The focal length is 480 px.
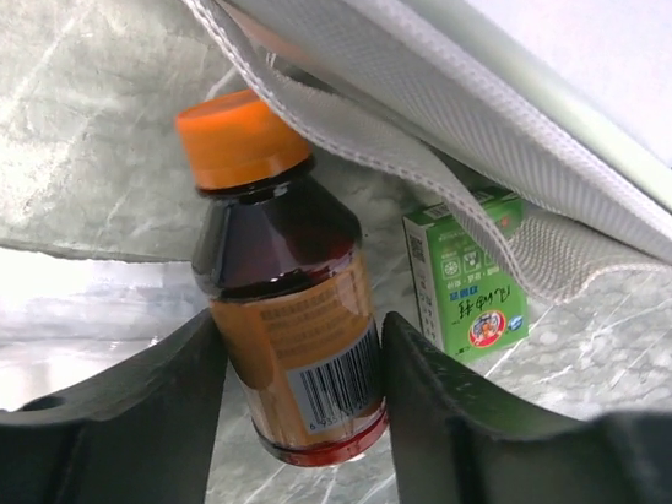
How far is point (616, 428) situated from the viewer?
3.5cm

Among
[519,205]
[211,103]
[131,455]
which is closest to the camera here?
[131,455]

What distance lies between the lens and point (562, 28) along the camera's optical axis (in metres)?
0.156

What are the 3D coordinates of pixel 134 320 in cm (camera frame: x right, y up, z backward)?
(-6.2, -2.1, -14.4)

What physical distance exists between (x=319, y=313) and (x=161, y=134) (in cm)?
6.4

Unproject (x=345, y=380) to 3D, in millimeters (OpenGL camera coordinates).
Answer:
(2, -34, -125)

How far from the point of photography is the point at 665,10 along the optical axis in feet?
0.547

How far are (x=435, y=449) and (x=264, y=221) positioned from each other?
2.37 inches

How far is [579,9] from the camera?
15.5cm

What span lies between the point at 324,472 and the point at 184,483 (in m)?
0.111

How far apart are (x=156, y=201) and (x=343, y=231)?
2.18 inches

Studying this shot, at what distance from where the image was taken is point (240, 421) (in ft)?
0.566

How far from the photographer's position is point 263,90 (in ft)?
0.257

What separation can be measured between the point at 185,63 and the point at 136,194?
0.037m

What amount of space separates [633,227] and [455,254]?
0.213 feet

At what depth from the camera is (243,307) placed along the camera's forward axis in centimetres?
11.3

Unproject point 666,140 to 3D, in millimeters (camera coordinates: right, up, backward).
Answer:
(130, 44, -190)

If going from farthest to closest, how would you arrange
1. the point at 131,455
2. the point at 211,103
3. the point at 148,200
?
the point at 148,200 > the point at 211,103 > the point at 131,455

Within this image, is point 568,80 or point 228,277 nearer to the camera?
point 228,277

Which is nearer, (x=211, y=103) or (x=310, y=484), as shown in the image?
(x=211, y=103)

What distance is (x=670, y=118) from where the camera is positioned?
0.611 ft

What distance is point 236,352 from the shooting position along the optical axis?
12.4 cm
